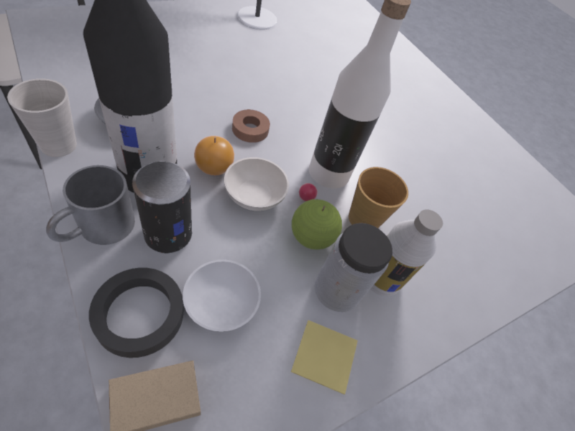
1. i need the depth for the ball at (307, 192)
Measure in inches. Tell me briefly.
Maybe 24 inches.
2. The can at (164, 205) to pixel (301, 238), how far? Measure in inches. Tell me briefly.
About 8 inches, straight-line.
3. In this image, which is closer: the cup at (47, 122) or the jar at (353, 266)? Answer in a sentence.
It's the jar.
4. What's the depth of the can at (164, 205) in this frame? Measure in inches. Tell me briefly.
About 18 inches from the camera.
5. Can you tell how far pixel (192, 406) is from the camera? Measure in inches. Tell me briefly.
Roughly 16 inches.
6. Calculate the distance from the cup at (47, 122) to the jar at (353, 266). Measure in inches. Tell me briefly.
About 18 inches apart.
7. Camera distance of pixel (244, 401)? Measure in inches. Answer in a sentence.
I'd estimate 18 inches.
